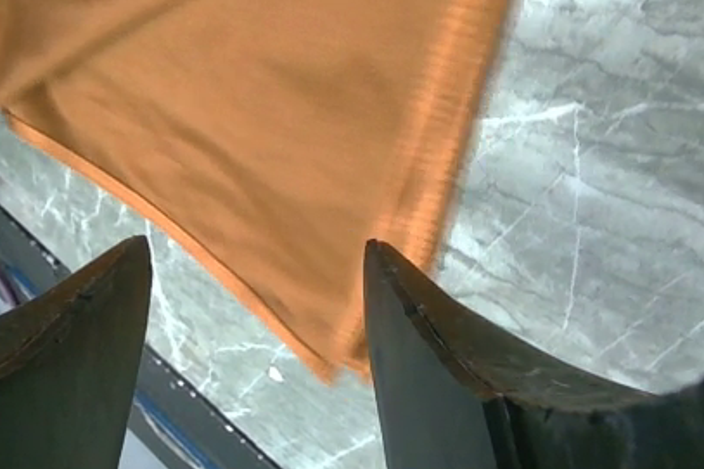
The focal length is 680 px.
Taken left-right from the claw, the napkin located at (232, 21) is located 0.011 meters to the left.
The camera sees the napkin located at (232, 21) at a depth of 0.234 meters.
